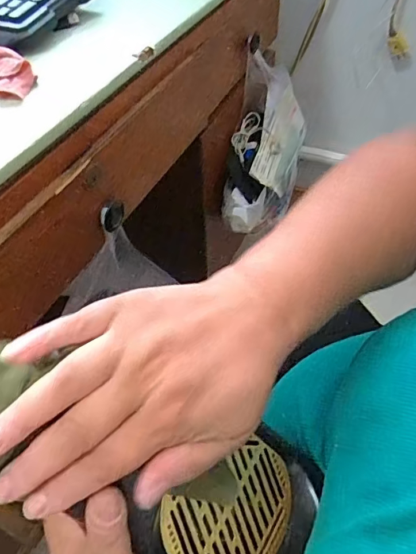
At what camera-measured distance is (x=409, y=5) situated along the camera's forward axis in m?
0.801

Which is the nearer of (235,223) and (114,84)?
(114,84)

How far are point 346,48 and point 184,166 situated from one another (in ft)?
1.576

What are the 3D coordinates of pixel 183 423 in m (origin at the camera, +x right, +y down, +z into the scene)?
(-0.012, 0.069, 0.222)

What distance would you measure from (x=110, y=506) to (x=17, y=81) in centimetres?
36.8

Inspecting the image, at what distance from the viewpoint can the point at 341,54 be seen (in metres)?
0.967

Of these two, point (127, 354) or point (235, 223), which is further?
point (235, 223)

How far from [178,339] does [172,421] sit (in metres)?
0.039

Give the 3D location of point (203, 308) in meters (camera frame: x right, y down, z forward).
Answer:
(-0.003, 0.017, 0.249)

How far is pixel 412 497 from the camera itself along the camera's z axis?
0.244 metres

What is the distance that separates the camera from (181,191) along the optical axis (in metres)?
0.841

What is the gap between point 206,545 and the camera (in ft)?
0.936

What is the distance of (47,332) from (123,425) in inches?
2.34

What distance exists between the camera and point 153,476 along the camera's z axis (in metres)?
0.225

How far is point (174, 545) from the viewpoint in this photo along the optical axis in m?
0.277

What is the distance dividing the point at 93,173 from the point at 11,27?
0.177 m

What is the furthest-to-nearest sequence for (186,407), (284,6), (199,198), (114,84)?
1. (284,6)
2. (199,198)
3. (114,84)
4. (186,407)

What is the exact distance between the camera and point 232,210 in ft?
2.400

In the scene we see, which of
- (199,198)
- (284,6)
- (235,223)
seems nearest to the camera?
(235,223)

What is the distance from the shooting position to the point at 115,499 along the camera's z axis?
23.8 cm

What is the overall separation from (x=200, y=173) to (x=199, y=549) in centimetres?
63.1

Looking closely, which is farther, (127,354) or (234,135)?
(234,135)

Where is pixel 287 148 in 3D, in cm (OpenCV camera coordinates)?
(14.5, -23.8, 82.1)
